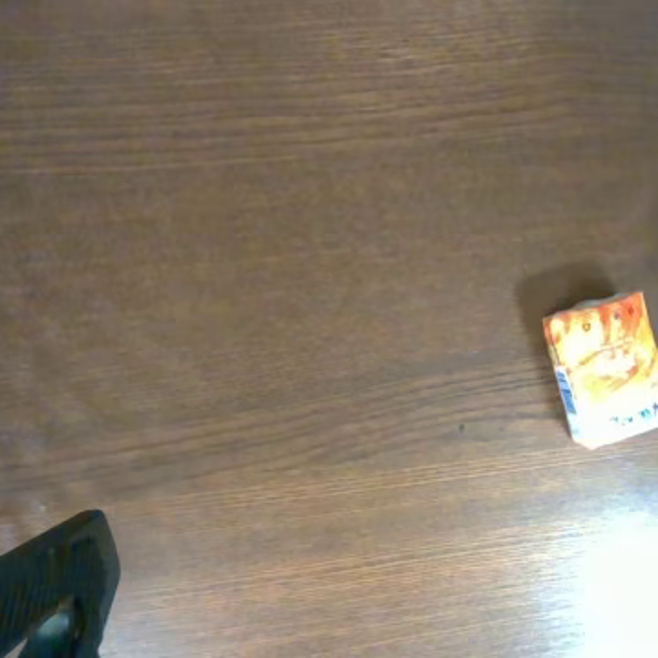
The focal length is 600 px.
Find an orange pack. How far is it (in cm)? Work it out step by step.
Pixel: (602, 348)
Edge pixels: (589, 302), (628, 438)
Apparent size = sqrt((628 - 589)**2 + (438 - 302)**2) = 141 px
Physical size ~ 7.7 cm
Depth = focal length * physical size / apparent size = 600 * 7.7 / 141 = 32.8 cm
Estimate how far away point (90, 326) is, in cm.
31.9
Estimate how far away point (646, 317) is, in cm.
31.7
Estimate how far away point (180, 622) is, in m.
0.330
